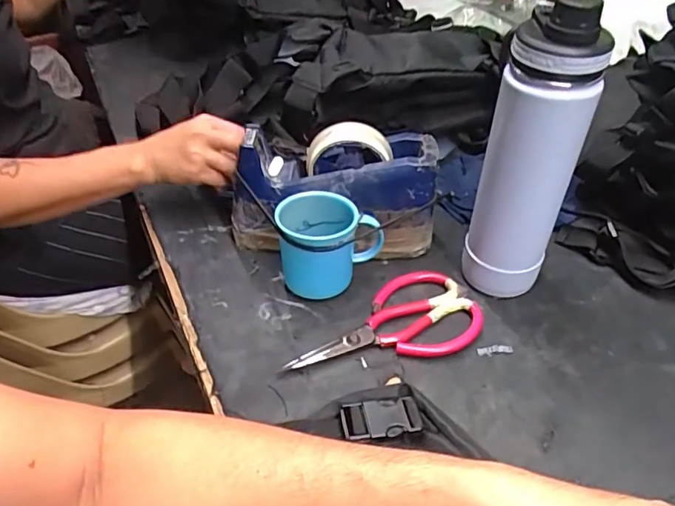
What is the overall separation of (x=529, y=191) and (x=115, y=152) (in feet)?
1.358

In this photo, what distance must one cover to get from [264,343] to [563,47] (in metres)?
0.336

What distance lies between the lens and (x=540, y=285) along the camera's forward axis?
1.755 feet

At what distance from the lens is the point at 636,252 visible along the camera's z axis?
0.560m

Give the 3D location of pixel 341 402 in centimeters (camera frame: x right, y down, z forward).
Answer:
(0.4, 11.7, 41.7)

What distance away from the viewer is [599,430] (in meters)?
0.427

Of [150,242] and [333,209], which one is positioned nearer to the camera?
[333,209]

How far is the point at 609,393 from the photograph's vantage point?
45.2 centimetres

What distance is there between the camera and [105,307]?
791mm

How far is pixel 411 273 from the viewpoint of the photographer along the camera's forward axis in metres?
0.544

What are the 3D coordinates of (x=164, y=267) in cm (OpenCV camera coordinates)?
(-17.9, 1.5, 55.7)

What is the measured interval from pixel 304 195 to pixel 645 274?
357mm

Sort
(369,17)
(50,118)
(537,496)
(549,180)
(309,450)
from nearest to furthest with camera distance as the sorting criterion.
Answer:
(537,496) → (309,450) → (549,180) → (50,118) → (369,17)

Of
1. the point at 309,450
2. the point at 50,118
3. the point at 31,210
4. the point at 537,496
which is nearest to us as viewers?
the point at 537,496

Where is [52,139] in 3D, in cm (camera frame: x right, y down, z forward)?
(-39.7, -15.8, 75.5)

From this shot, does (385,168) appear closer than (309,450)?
No

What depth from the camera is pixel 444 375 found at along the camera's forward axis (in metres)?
0.457

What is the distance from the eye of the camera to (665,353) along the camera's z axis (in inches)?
18.76

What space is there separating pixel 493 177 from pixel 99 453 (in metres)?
0.359

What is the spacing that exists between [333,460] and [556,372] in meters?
0.251

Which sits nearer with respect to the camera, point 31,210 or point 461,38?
point 31,210

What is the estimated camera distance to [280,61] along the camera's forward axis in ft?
2.566

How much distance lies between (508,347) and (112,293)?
57.0 centimetres
